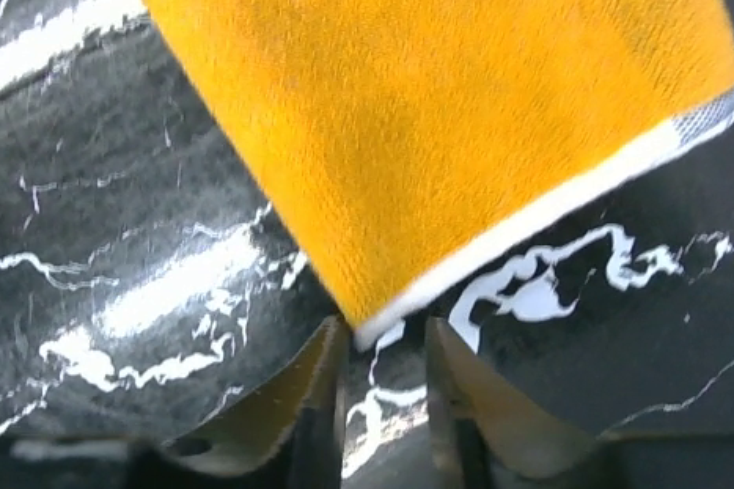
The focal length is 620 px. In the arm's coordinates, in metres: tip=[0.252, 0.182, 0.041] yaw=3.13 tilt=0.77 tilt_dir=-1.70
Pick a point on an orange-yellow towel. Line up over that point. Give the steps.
Orange-yellow towel: at (437, 55)
Where the gripper would land: (385, 332)
Gap right in the picture ≈ 0.013 m
Gap up in the picture ≈ 0.065 m
Picture right, in the arm's axes = (cos(yaw), sin(yaw)) = (cos(3.13), sin(3.13)) = (-1.000, 0.012)
Picture up, in the arm's axes = (-sin(yaw), cos(yaw)) = (-0.012, -1.000)
Move = gap right * picture right + gap up * picture up = 0.013 * (-1.000, 0.012) + 0.065 * (-0.012, -1.000) = (-0.014, -0.065) m
New position = tip + move = (0.252, 0.182) + (-0.014, -0.065) = (0.238, 0.117) m
Distance to move = sqrt((-0.014)^2 + (-0.065)^2) = 0.066 m
Already lined up (within 0.02 m)? 0.066 >= 0.02, so no
